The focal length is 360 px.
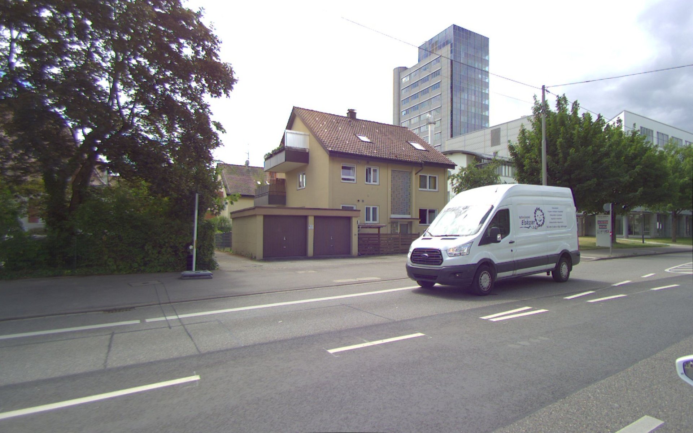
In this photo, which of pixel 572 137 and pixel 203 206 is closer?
pixel 203 206

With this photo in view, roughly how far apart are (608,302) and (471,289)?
2687mm

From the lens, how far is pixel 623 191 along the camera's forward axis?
27.3 metres

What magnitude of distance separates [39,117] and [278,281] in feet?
22.5

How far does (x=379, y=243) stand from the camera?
2216cm

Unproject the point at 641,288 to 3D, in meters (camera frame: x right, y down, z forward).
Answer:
(6.85, 1.56, 8.32)

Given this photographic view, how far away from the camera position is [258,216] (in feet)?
59.0

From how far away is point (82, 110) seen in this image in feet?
27.8

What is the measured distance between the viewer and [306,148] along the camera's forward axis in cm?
2679

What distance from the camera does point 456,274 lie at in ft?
27.5

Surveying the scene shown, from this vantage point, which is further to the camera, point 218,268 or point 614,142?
point 614,142

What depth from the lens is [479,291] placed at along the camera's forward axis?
8.40 m

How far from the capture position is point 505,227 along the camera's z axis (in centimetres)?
852

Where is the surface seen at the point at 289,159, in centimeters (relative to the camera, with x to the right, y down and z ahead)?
(-437, -422, 2611)

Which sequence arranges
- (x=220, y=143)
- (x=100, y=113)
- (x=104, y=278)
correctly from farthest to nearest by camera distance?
(x=220, y=143)
(x=104, y=278)
(x=100, y=113)

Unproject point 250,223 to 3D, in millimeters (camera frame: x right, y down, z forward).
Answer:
(-5117, 203, 18477)

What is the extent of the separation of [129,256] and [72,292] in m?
3.09

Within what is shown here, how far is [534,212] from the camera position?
31.6 ft

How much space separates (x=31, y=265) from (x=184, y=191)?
4.78 meters

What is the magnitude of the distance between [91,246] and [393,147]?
21.1 m

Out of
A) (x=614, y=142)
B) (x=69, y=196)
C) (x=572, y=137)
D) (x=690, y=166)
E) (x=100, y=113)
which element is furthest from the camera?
(x=690, y=166)

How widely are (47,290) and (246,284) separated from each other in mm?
4635

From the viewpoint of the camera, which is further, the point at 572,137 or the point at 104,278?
the point at 572,137
